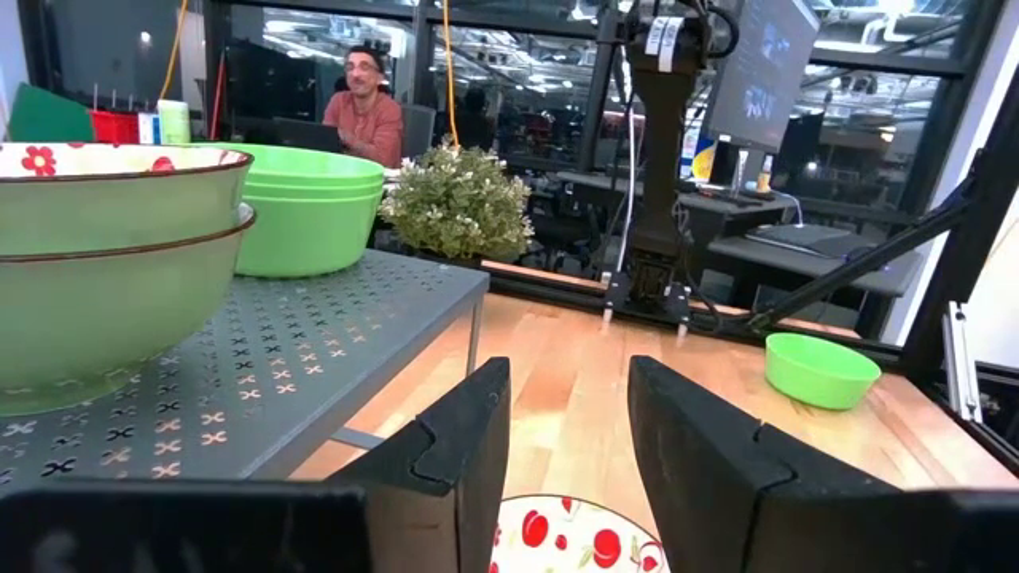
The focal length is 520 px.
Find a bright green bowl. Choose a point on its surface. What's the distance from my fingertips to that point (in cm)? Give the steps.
Where the fingertips would meet: pixel (561, 382), depth ≈ 11.0 cm
Bright green bowl: pixel (306, 239), depth ≈ 28.4 cm
Ahead = object depth - fingertip depth = 28.4 - 11.0 = 17.4 cm
Right of the fingertips ≈ -12.5 cm
Down from the fingertips ≈ -4.8 cm
Distance = √(ahead² + right² + down²) = √(17.4² + (-12.5)² + (-4.8)²) = 22.0 cm
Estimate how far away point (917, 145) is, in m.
2.328
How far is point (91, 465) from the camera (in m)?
0.138
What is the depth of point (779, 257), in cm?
100.6
